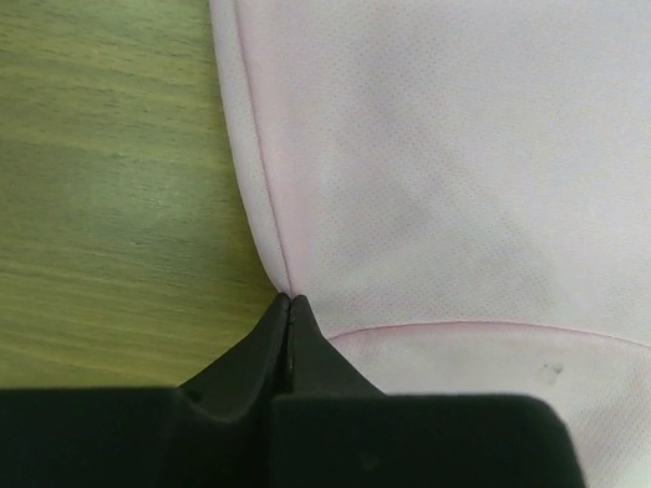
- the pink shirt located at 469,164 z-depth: 14.4 cm
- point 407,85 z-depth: 13.5 cm
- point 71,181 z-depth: 13.8 cm
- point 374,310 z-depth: 15.9 cm
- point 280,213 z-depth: 14.5 cm
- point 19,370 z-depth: 16.0 cm
